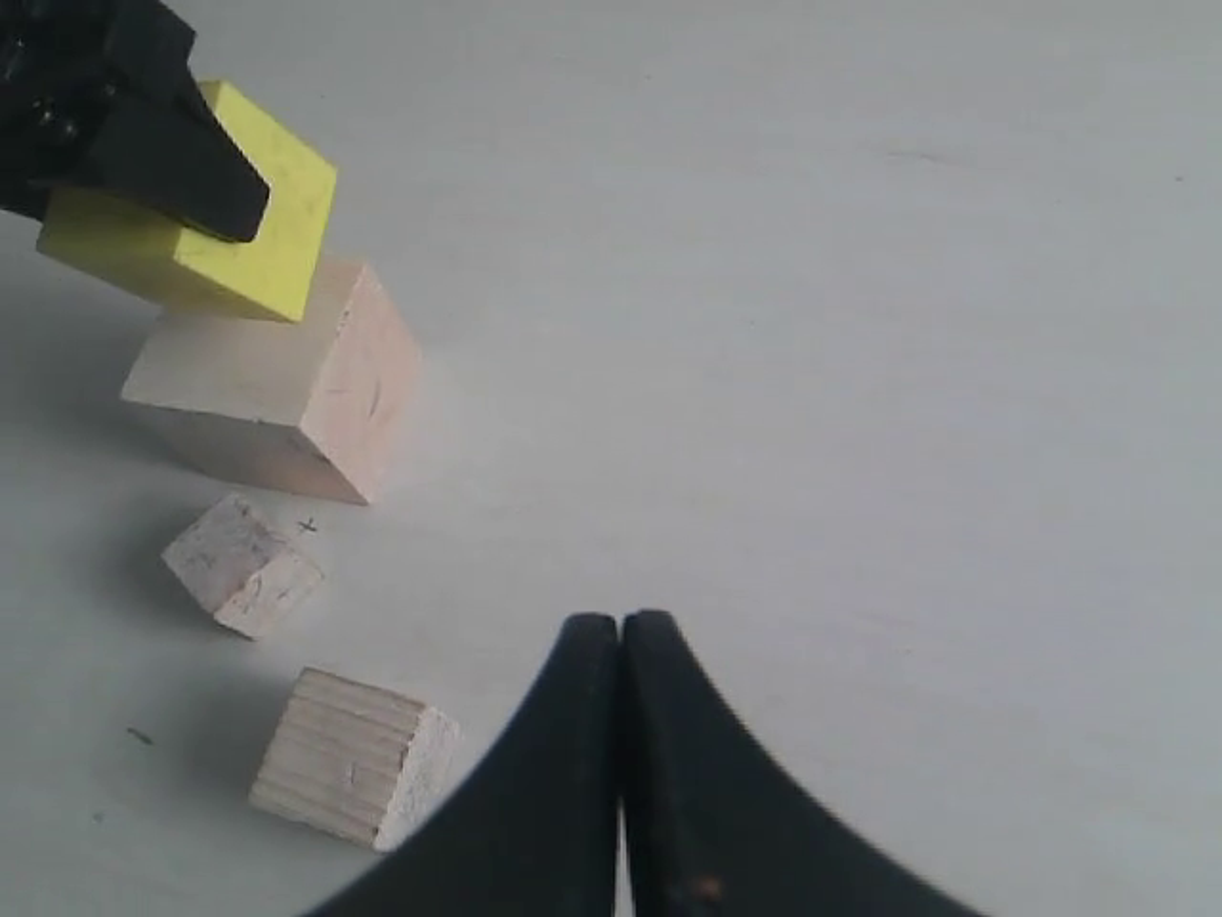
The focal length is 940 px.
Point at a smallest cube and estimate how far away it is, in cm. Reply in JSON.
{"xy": [243, 572], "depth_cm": 37.6}
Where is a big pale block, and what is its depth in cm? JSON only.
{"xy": [273, 405], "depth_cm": 36.1}
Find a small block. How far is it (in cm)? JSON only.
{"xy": [358, 759], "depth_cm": 33.0}
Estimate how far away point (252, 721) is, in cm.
39.1
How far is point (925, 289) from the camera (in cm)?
44.5
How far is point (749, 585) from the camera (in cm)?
39.0
